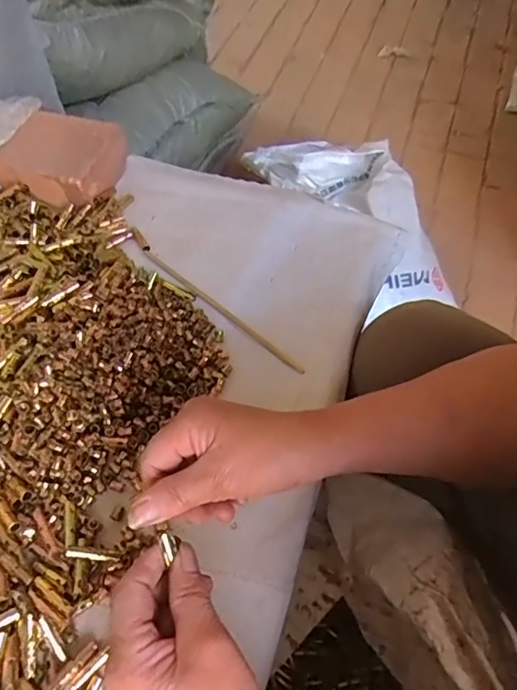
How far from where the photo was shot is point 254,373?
47.7 centimetres

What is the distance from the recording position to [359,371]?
47.4 cm

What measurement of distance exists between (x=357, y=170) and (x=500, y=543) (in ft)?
2.868

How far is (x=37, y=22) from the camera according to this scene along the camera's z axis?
2.476 feet

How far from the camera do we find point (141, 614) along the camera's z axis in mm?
278

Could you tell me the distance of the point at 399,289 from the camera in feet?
3.140

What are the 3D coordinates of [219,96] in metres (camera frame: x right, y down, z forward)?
(-0.085, -0.537, 1.104)

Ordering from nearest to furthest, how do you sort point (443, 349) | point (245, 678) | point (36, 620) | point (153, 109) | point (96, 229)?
point (245, 678) < point (36, 620) < point (443, 349) < point (96, 229) < point (153, 109)

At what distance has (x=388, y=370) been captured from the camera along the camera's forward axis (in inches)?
18.46

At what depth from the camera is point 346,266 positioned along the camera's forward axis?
546 millimetres

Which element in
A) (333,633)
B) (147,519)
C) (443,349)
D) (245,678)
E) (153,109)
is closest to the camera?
(245,678)

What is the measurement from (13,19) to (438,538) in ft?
2.710

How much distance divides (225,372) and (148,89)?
0.758 metres

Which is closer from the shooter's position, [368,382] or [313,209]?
[368,382]

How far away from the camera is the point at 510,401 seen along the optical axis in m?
0.347

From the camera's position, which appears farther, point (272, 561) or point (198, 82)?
point (198, 82)

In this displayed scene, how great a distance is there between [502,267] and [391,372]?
90.5 centimetres

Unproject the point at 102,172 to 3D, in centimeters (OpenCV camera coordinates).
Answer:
(-17.8, -19.6, 58.0)

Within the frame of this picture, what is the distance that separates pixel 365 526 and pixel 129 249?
0.377 m

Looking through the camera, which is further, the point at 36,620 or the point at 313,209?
the point at 313,209

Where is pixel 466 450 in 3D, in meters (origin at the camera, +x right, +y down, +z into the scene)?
(0.140, 0.070, 0.341)

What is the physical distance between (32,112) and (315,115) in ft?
4.070

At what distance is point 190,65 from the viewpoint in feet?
3.475
